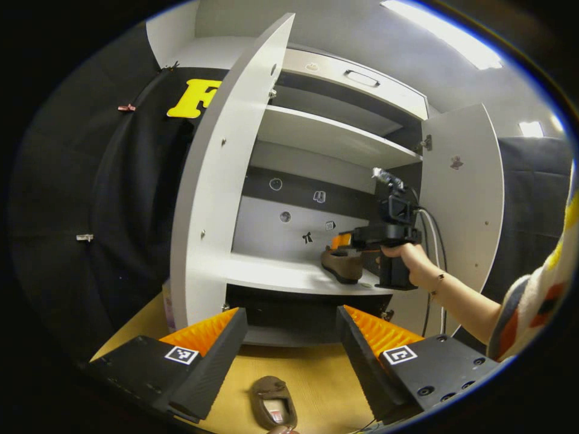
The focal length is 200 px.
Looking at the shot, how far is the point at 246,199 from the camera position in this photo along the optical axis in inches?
26.59

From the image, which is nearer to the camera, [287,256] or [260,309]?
[260,309]

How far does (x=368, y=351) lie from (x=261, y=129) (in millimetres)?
617

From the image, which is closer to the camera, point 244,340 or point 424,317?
point 424,317

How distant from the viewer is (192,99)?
0.660 metres

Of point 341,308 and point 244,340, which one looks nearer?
point 341,308

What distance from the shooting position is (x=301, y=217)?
2.304ft

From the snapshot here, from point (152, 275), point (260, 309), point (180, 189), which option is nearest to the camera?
point (180, 189)

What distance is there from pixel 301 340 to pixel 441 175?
24.78 inches

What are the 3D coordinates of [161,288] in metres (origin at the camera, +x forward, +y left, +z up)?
(0.696, 0.598, -0.374)

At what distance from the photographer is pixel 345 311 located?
0.423 ft

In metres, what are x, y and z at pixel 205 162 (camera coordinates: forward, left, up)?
(0.137, 0.066, 0.049)

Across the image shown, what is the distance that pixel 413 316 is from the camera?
0.349m

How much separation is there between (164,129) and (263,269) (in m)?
0.784

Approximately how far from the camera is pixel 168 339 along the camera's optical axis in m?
0.075

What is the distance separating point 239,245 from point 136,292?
2.073 ft

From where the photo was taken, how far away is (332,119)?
2.143ft

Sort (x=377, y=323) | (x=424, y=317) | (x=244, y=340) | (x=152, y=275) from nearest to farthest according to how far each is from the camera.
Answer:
1. (x=377, y=323)
2. (x=424, y=317)
3. (x=244, y=340)
4. (x=152, y=275)

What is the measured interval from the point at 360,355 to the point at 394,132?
814 millimetres

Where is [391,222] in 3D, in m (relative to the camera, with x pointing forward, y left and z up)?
(0.317, -0.185, -0.010)

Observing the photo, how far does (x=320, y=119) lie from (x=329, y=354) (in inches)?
32.32

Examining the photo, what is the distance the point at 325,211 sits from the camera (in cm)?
71.2

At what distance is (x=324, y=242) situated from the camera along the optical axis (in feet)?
2.364
